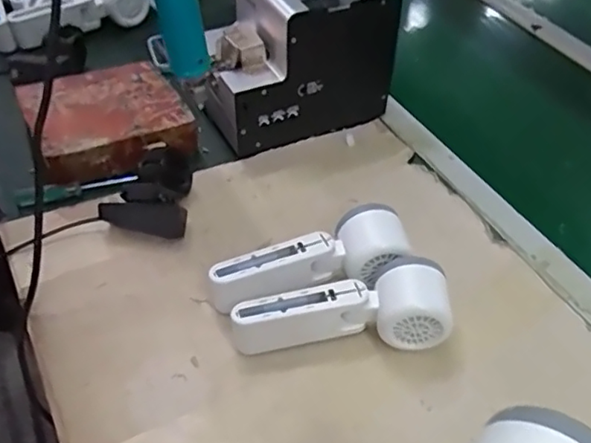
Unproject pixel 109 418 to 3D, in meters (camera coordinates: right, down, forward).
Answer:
(-0.129, 0.138, 0.413)

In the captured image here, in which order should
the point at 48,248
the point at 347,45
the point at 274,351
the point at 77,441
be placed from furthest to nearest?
the point at 347,45
the point at 48,248
the point at 274,351
the point at 77,441

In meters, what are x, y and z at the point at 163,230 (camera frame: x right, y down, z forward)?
(-0.116, 0.008, 0.529)

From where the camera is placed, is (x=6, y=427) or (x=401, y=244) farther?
(x=6, y=427)

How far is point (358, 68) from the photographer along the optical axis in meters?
0.611

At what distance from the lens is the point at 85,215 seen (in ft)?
1.790

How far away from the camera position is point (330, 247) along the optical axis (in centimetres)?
48.1

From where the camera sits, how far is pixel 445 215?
55.4cm

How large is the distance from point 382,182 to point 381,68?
0.124 meters

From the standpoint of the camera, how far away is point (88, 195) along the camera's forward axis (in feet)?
1.859

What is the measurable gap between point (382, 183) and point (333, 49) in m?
0.139

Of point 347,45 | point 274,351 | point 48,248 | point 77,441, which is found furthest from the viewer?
point 347,45

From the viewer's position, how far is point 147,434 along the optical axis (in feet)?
1.318

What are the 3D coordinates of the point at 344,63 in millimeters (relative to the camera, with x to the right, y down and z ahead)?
(50, -158, 600)

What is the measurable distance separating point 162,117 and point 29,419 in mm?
313

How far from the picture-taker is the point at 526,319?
47.4 centimetres

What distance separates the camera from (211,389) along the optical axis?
429 mm

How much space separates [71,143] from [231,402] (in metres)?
0.293

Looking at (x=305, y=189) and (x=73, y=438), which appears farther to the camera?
(x=305, y=189)

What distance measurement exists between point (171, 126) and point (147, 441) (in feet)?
1.019

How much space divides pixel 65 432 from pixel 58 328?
0.305ft

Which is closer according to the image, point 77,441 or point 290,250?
point 77,441

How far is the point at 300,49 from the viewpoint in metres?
0.564
